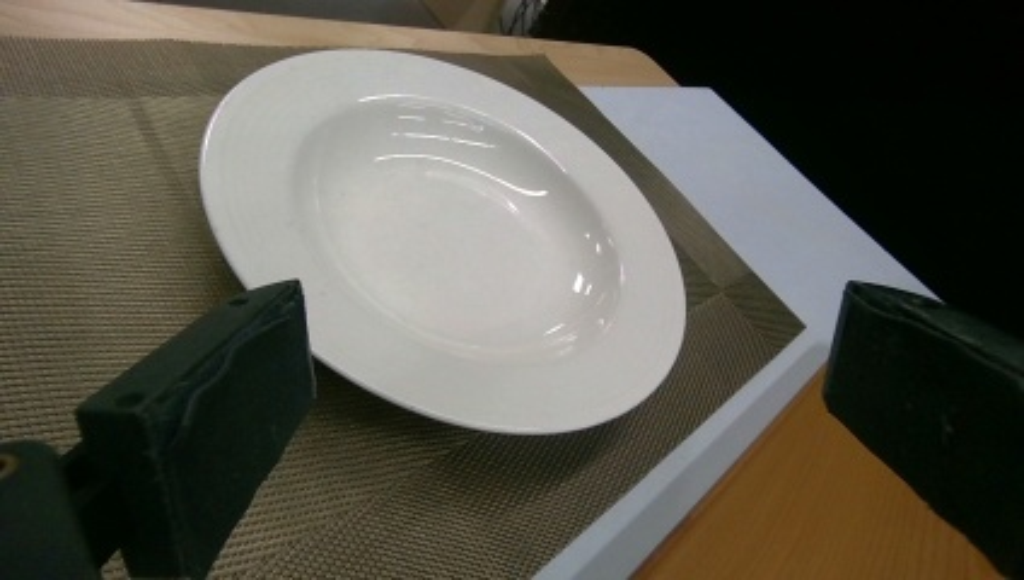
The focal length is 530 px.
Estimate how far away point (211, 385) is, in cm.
6.3
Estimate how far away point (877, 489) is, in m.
0.275
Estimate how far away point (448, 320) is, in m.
0.217
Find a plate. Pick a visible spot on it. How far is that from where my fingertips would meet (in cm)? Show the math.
Where the fingertips would meet: pixel (558, 299), depth ~ 11.2 cm
Plate: pixel (448, 230), depth ~ 25.2 cm
Forward = object depth - fingertip depth = 25.2 - 11.2 = 14.0 cm
Right of the fingertips ~ -4.1 cm
Down from the fingertips ~ -3.0 cm
Total distance = sqrt(forward**2 + right**2 + down**2) = sqrt(14.0**2 + (-4.1)**2 + (-3.0)**2) = 14.9 cm
